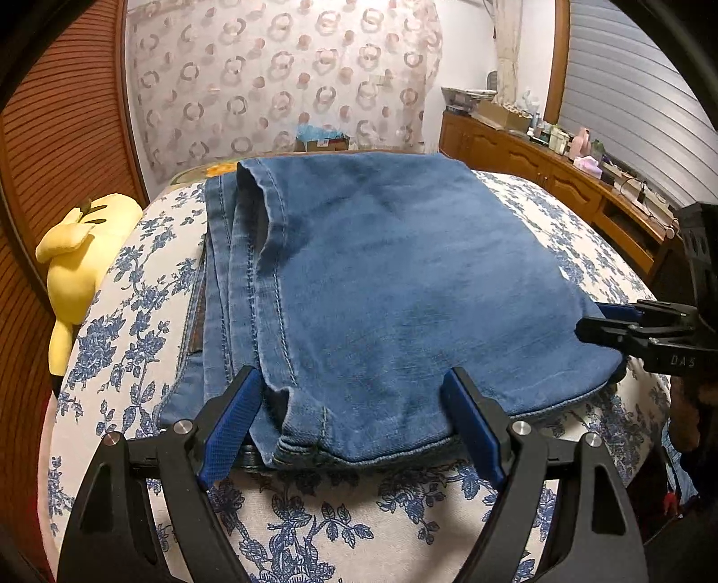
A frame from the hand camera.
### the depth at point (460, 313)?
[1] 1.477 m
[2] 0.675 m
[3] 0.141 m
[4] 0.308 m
3

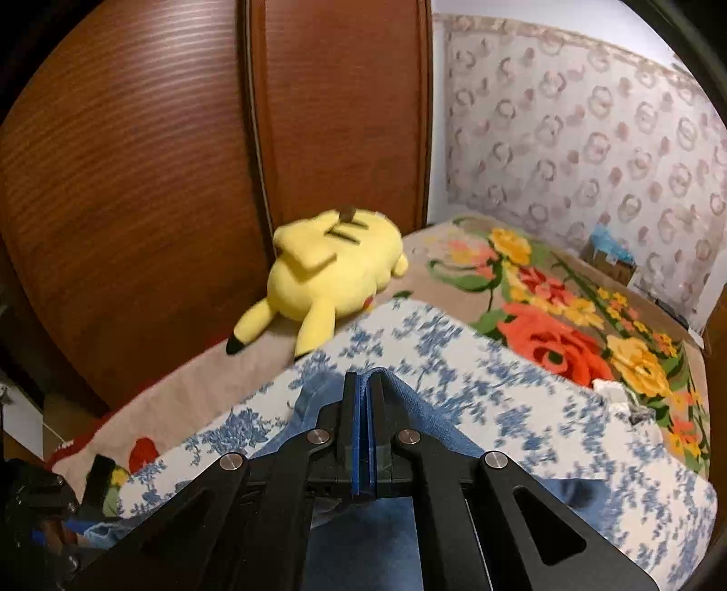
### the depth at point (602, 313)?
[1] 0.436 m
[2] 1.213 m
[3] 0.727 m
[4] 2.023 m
3

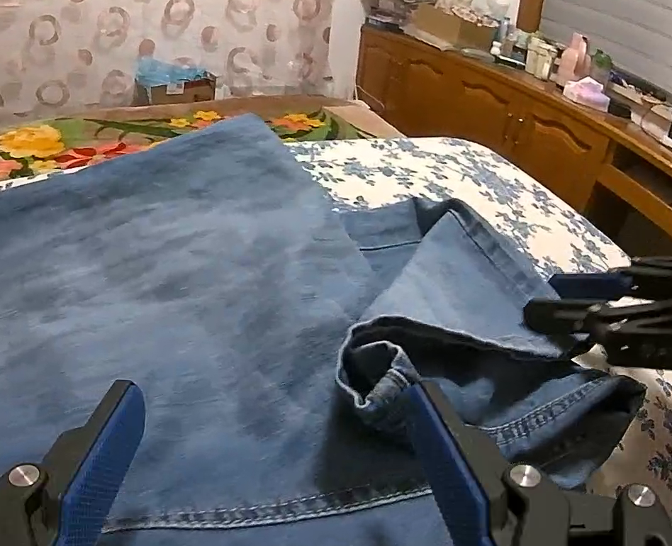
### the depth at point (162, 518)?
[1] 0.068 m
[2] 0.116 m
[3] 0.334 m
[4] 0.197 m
2

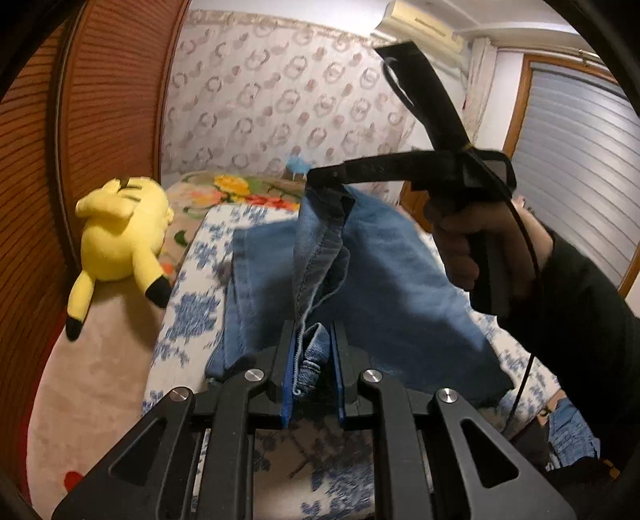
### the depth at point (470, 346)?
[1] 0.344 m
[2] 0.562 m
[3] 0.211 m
3

